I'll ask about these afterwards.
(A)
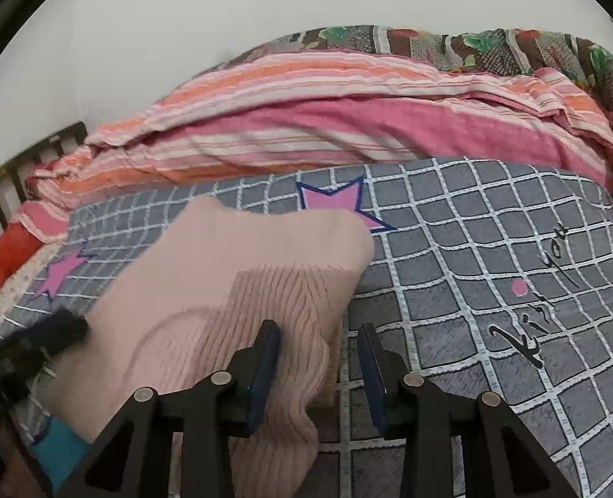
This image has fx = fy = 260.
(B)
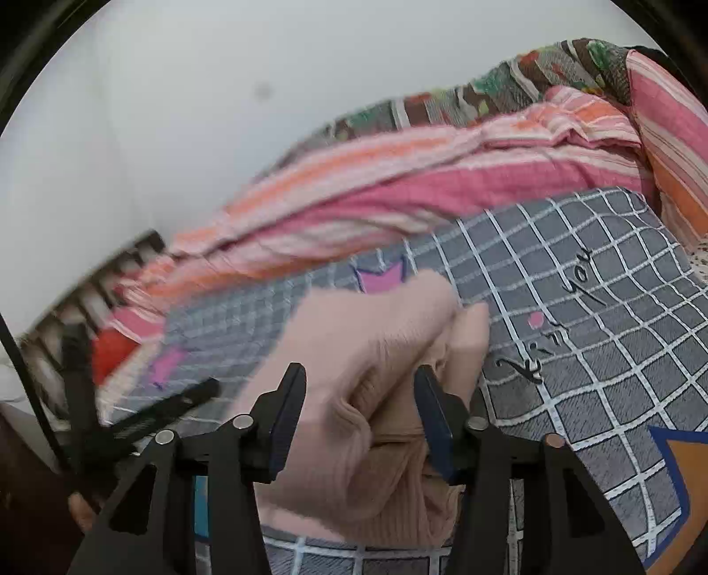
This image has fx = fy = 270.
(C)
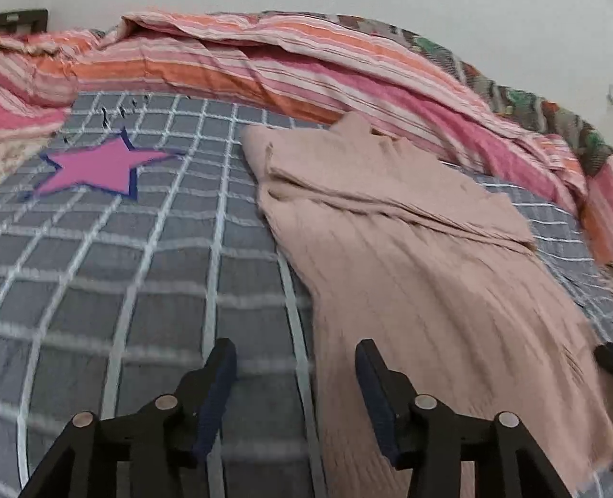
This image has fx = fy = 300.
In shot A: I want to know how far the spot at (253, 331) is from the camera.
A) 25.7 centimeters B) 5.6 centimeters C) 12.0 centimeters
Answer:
C
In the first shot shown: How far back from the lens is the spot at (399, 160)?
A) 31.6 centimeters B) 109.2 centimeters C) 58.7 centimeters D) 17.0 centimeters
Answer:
A
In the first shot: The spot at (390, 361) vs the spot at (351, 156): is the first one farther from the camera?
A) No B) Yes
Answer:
A
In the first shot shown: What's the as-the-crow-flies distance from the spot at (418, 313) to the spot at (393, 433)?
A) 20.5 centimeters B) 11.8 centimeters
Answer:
B
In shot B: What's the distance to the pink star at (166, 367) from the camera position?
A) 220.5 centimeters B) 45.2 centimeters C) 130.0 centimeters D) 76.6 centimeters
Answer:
B
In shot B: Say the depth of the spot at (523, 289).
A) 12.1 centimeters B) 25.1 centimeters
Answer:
B
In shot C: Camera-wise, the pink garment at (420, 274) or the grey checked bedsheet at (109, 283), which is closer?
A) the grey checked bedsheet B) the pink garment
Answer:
A
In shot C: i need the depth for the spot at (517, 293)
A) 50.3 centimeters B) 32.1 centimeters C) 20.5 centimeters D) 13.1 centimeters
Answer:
C
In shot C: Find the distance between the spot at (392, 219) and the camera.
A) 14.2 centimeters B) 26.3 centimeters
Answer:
B
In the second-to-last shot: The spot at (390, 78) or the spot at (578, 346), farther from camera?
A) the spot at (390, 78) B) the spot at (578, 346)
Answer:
A
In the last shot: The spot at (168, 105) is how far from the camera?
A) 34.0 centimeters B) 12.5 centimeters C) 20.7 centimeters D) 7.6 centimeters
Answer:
A
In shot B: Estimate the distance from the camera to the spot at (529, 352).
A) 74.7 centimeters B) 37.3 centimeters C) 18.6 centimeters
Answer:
C
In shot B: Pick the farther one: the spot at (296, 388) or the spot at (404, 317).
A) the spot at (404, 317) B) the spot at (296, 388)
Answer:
A
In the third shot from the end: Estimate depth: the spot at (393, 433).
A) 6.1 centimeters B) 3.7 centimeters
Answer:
A
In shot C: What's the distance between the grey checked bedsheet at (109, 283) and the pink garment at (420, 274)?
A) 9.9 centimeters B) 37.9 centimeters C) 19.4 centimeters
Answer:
C
